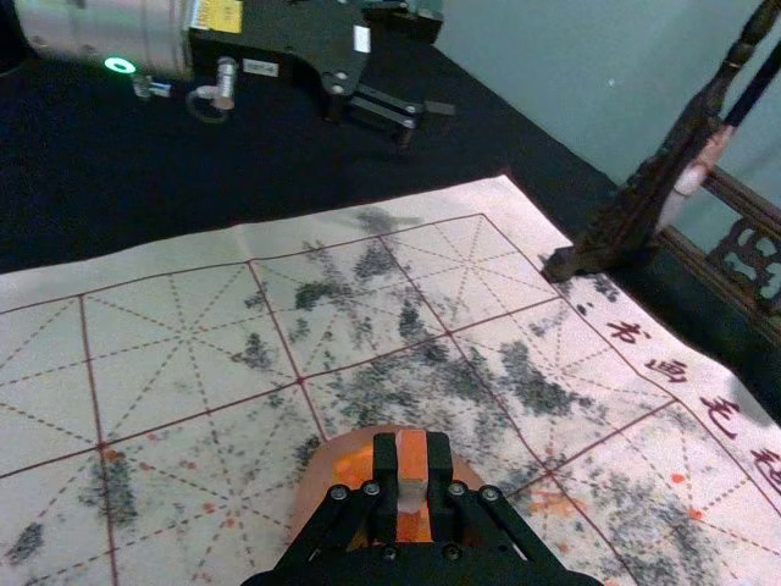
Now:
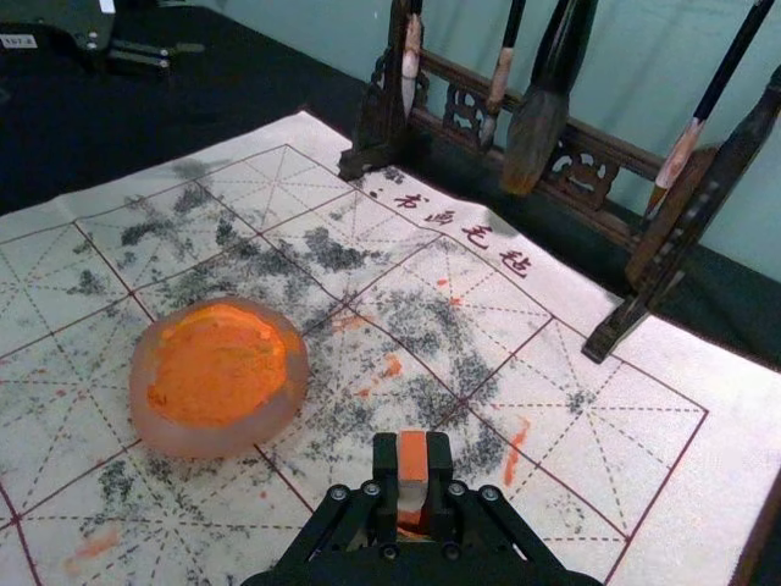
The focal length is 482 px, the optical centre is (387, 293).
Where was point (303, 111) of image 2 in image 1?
[504, 176]
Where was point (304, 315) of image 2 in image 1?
[496, 472]
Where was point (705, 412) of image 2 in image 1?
out of view
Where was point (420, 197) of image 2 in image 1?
[639, 328]
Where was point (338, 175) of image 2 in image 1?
[541, 271]
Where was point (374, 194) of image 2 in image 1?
[582, 310]
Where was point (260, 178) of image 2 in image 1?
[452, 254]
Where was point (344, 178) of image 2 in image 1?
[548, 278]
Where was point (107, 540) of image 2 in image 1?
out of view
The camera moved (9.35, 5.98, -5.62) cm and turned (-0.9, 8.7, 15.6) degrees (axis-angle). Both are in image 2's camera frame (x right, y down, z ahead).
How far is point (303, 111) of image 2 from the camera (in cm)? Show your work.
In image 1: (504, 176)
Lens distortion: small
With the camera's turn undone = (504, 176) rotated by (0.9, -8.7, -15.6) degrees = (394, 153)
Shift in x = 394 - 303 = 91 px
Pixels from centre = 394 - 387 = 7 px
Depth = (focal length * move right - pixels from centre * move ahead) / shift = (482 * 9.35 - 7 * (-5.62)) / 91 = (4506.7 - (-39.34)) / 91 = 4546.04 / 91 = 50.0 cm
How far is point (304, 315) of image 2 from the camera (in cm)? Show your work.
In image 1: (496, 472)
Lens distortion: small
With the camera's turn undone = (496, 472) rotated by (0.9, -8.7, -15.6) degrees = (463, 434)
Shift in x = 463 - 304 = 159 px
Pixels from centre = 463 - 387 = 76 px
Depth = (focal length * move right - pixels from centre * move ahead) / shift = (482 * 9.35 - 76 * (-5.62)) / 159 = (4506.7 - (-427.12)) / 159 = 4933.82 / 159 = 31.0 cm
